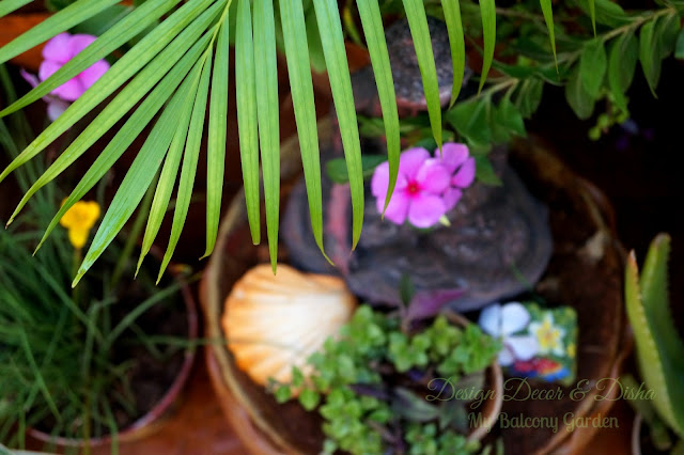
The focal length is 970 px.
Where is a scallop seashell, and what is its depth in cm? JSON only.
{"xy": [282, 319], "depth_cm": 67.2}
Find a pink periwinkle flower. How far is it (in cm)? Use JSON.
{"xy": [424, 184], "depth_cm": 49.3}
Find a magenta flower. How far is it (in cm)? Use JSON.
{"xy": [57, 61], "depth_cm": 49.1}
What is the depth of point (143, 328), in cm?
74.1
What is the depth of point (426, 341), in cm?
60.7
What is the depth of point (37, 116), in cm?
75.7
